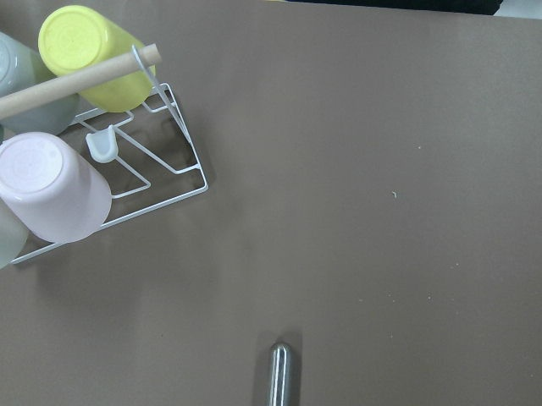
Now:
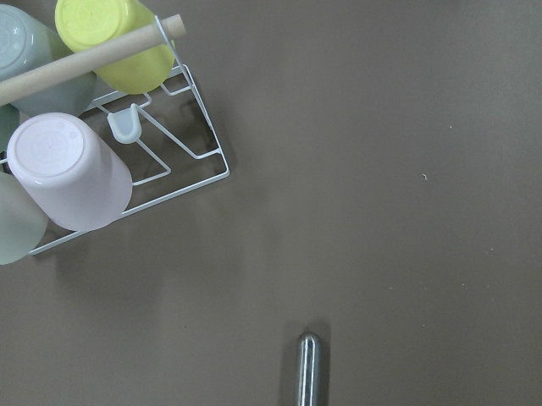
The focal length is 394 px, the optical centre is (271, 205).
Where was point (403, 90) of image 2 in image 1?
[375, 112]
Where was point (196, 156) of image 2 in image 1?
[176, 171]
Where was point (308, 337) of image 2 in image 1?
[280, 347]
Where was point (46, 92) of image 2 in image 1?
[29, 110]
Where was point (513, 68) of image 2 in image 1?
[479, 93]
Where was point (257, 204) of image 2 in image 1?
[234, 218]
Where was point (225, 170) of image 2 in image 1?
[204, 185]
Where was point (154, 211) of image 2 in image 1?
[134, 223]
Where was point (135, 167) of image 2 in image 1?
[115, 181]
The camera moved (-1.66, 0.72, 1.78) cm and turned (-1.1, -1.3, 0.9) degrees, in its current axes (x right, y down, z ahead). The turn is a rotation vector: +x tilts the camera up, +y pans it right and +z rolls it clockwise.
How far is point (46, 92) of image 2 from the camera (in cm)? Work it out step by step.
In image 1: (29, 110)
Lens distortion: small
Corrected for the turn = (29, 110) rotated by (1.1, 1.3, -0.9) degrees = (39, 107)
Parallax in y = 107 - 92 = 15 px
Pixels from centre = 107 - 205 = -98 px
Depth = (focal length * move down - pixels from centre * move ahead) / parallax = (394 * 0.72 - (-98) * 1.78) / 15 = (283.68 - (-174.44)) / 15 = 458.12 / 15 = 30.5 cm
